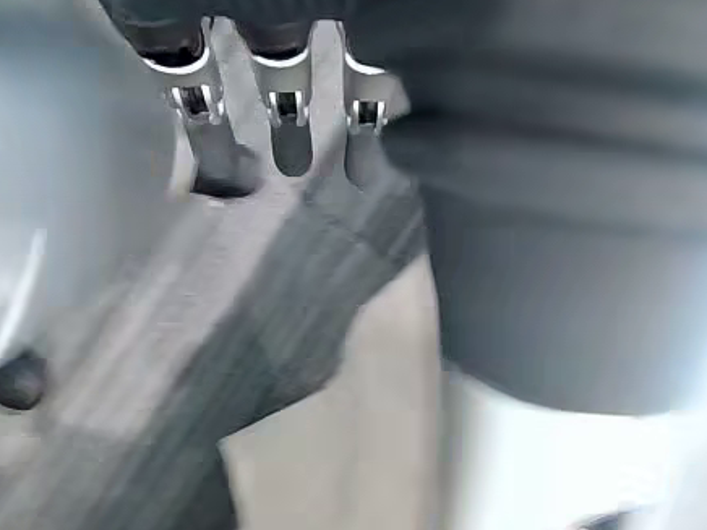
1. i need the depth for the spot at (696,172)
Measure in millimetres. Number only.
58
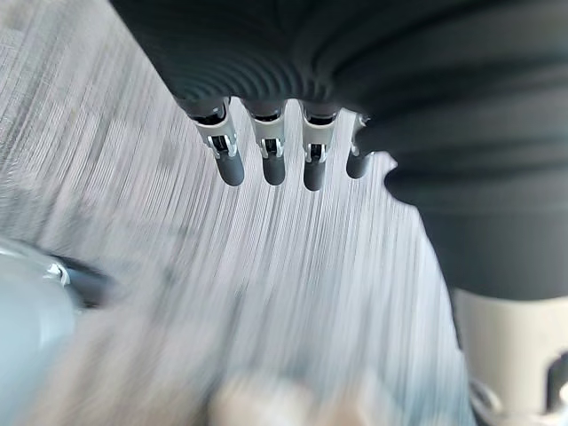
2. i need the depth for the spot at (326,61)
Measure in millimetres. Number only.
64
